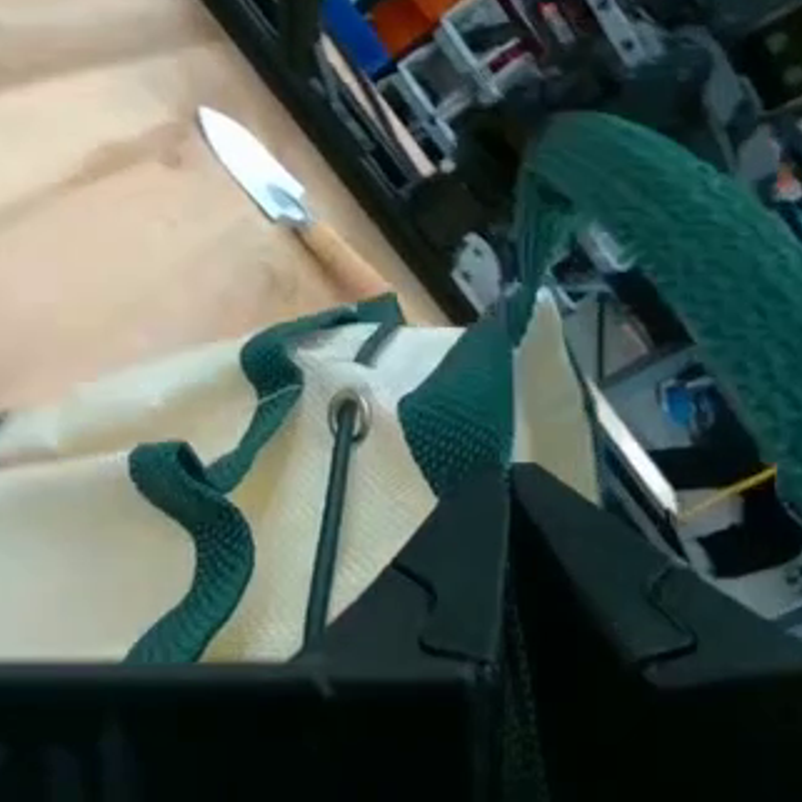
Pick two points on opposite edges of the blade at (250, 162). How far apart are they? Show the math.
Physical size ~ 8.0 cm
Edge pixels: (201, 108), (303, 222)
Apparent size = sqrt((303 - 201)**2 + (222 - 108)**2) = 153 px
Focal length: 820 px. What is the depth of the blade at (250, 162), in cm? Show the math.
Depth = focal length * physical size / apparent size = 820 * 8.0 / 153 = 42.9 cm
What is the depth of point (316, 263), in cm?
45.3
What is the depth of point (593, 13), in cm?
34.0
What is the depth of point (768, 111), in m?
0.364
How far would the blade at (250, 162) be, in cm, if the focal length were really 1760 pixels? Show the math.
Depth = focal length * physical size / apparent size = 1760 * 8.0 / 153 = 92.0 cm
